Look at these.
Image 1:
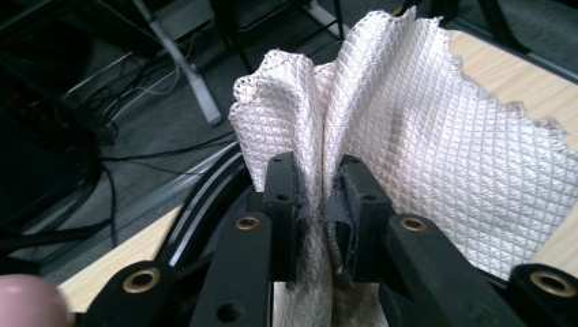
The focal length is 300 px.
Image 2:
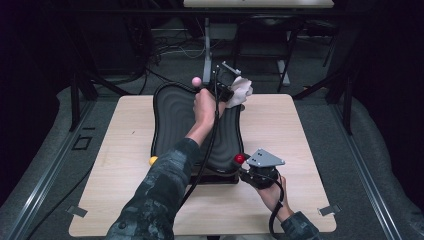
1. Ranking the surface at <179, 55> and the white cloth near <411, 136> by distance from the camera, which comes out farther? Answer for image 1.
The surface at <179, 55>
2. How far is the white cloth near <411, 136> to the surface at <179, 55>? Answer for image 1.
154 cm
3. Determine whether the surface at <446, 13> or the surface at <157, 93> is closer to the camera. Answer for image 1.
The surface at <446, 13>
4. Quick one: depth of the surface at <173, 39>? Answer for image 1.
142 cm
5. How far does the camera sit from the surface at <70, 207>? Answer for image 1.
136 cm
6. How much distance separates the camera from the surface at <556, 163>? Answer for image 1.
10 cm
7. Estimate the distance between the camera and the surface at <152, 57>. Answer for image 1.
181 cm
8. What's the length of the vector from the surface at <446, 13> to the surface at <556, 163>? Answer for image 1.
141 cm
